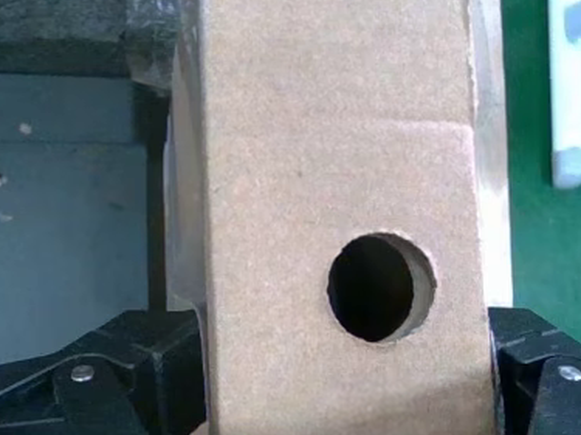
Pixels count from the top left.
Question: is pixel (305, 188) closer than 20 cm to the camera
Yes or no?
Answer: yes

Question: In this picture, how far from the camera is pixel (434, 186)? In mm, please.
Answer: In this image, the depth of pixel (434, 186) is roughly 123 mm.

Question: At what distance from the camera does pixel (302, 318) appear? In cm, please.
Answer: From the viewpoint of this photo, pixel (302, 318) is 11.4 cm away.

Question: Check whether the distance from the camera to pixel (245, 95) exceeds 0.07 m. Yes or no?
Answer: yes

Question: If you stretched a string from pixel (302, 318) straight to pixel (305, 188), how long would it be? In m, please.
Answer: Going straight from pixel (302, 318) to pixel (305, 188) covers 0.022 m.

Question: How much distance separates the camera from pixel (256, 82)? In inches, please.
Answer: Relative to the camera, pixel (256, 82) sits at a depth of 4.6 in.

